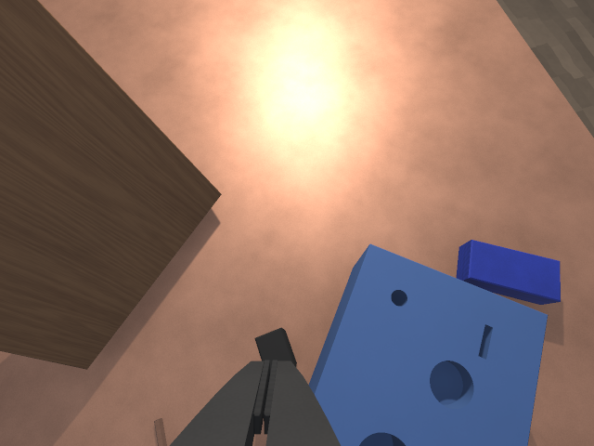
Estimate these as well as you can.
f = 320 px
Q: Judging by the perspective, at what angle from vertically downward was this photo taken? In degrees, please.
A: about 21°
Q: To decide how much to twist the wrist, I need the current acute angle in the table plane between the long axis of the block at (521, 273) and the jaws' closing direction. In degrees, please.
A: about 15°
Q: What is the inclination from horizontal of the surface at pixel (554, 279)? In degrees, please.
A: about 1°
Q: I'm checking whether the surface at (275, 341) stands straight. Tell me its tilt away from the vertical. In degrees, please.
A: about 90°
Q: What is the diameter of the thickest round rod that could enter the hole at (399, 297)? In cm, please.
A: about 0.9 centimetres
